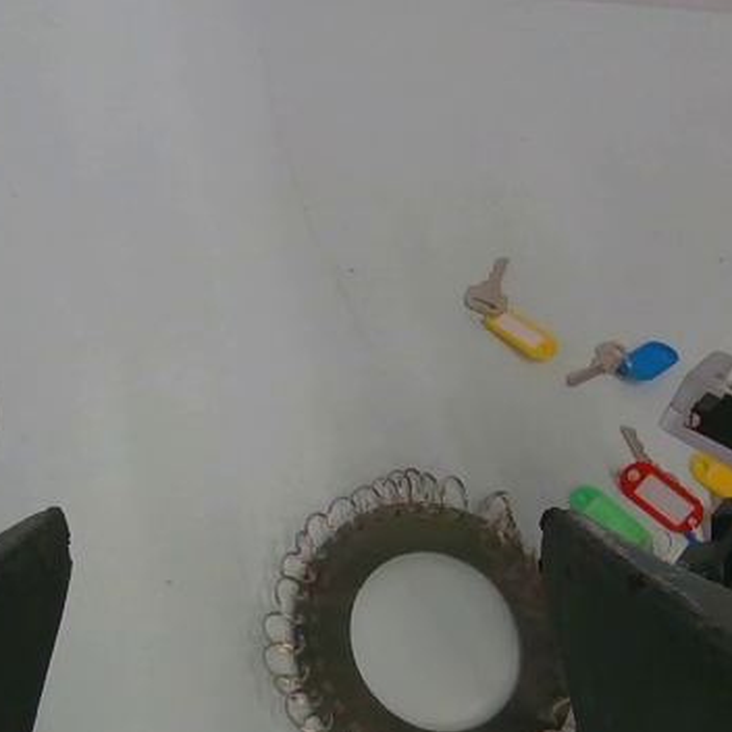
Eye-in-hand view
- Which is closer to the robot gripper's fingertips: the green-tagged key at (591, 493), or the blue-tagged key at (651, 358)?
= green-tagged key
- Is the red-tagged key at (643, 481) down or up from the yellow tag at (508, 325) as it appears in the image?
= down
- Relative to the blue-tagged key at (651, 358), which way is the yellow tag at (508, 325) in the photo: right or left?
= left
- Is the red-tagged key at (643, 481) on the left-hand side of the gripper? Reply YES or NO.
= NO
